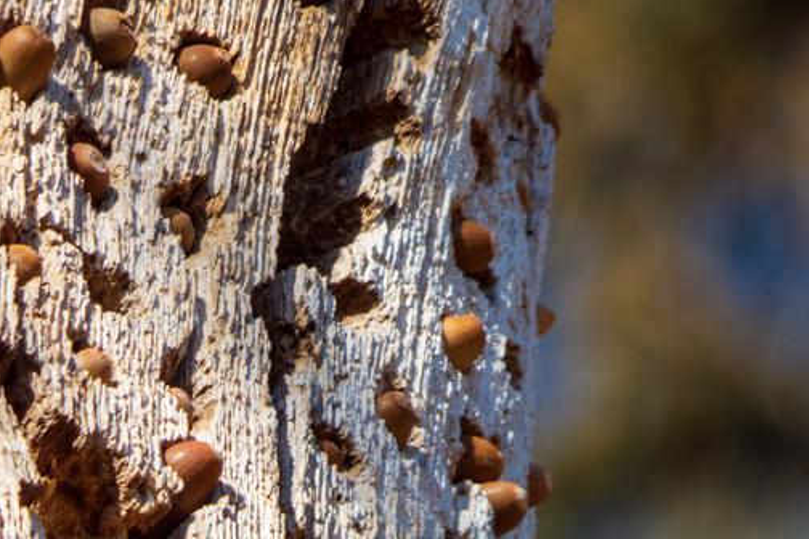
Along the camera's viewing axis, the acorn located at 26,60 is 72.9 centimetres out.
